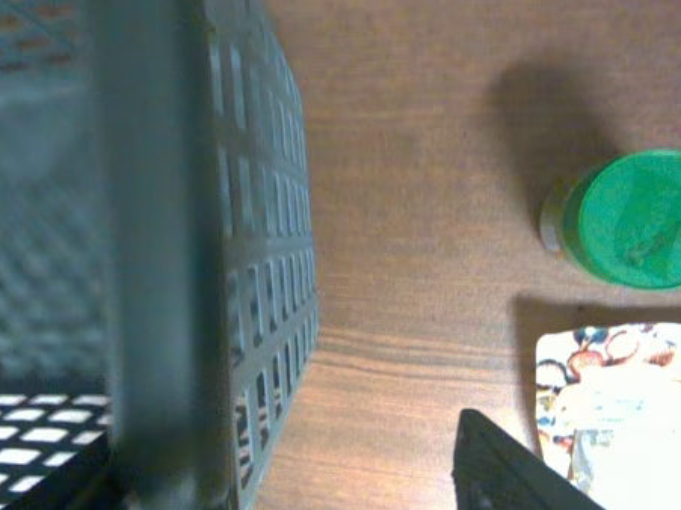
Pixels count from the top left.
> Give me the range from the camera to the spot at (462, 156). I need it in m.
0.326
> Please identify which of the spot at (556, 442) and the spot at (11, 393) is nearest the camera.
spot at (556, 442)
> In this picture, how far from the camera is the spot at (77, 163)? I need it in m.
0.345
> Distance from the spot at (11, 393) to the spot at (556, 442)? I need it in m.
0.394
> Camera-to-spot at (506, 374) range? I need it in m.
0.331
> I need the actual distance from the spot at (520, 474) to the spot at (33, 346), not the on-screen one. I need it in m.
0.392
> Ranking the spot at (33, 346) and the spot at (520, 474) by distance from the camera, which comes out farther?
spot at (33, 346)
